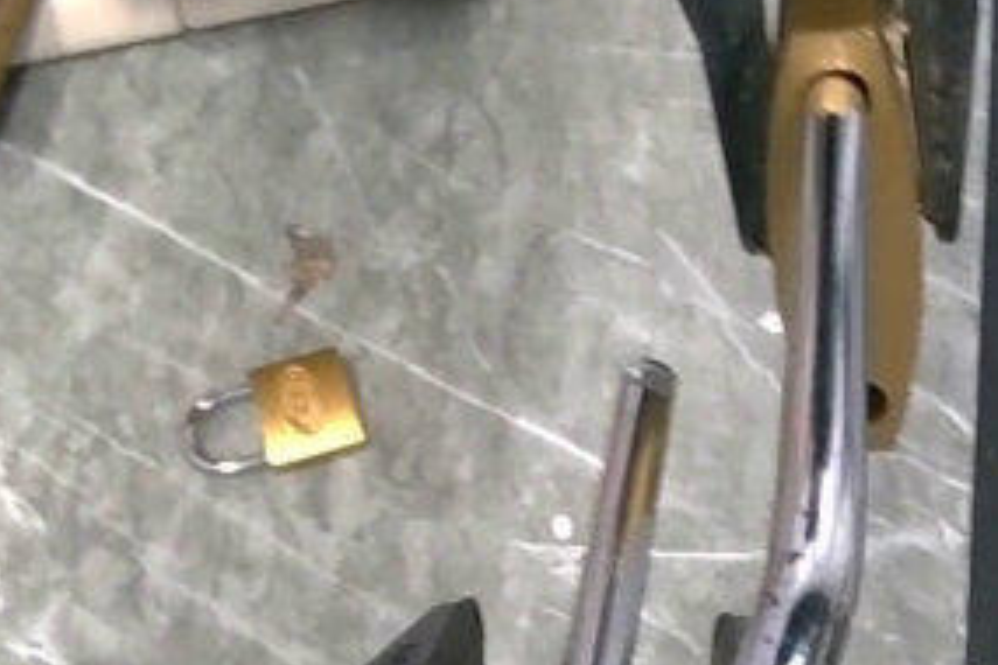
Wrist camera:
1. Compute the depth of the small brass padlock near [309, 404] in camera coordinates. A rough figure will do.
452 millimetres
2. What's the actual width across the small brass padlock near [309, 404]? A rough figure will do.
35 millimetres
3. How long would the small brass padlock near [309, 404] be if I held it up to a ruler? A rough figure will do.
59 millimetres
